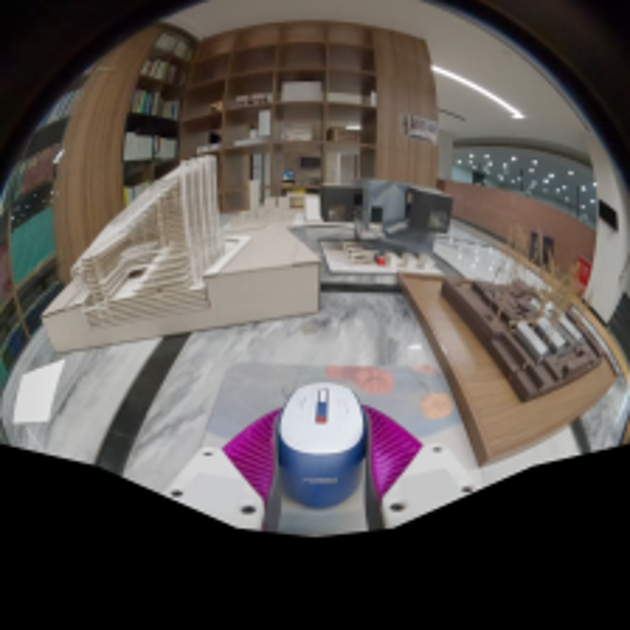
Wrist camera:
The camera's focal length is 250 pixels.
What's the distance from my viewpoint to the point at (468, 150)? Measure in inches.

201.1 inches

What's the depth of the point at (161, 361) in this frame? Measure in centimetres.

28.3 centimetres

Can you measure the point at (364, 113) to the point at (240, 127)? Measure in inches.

64.3 inches

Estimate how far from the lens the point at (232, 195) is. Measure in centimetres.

276.5 centimetres

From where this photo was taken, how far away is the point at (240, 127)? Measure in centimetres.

247.6 centimetres

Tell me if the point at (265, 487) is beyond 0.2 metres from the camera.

nope

